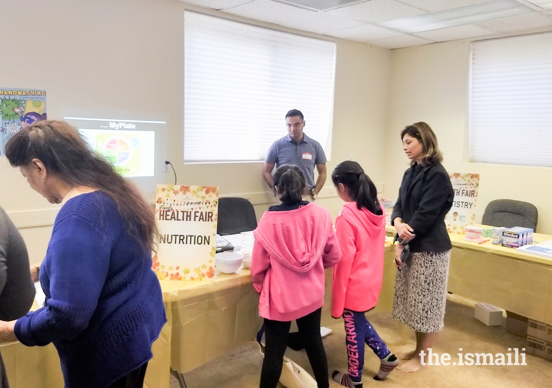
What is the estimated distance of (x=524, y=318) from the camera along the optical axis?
296 cm

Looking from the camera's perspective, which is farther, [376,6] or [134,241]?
[376,6]

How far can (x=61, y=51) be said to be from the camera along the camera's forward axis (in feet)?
8.93

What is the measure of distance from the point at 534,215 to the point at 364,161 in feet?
6.03

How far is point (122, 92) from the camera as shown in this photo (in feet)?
9.92

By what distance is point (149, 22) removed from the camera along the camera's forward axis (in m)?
3.08

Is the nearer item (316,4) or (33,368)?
(33,368)

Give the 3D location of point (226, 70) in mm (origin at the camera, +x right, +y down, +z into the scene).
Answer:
(-443, -1095, 3625)

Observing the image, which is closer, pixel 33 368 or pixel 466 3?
pixel 33 368

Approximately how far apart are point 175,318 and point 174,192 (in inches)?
21.8

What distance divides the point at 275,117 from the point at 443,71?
1.94 m

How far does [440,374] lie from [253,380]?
113 cm

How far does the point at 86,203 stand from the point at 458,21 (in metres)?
3.64

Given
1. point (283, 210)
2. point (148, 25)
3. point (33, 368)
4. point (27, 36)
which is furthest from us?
point (148, 25)

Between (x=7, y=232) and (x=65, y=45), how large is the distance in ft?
7.19

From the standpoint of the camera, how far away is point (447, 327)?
3133 millimetres

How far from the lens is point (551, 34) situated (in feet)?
12.1

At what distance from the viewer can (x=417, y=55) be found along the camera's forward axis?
466 cm

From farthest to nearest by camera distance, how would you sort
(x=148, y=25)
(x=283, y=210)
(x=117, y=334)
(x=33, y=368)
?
(x=148, y=25)
(x=283, y=210)
(x=33, y=368)
(x=117, y=334)

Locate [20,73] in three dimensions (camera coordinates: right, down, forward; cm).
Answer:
(-163, -77, 259)

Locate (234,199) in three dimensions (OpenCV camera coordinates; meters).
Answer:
(-0.35, 0.05, 3.38)

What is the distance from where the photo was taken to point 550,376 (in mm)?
2492

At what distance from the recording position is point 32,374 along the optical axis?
4.72 feet
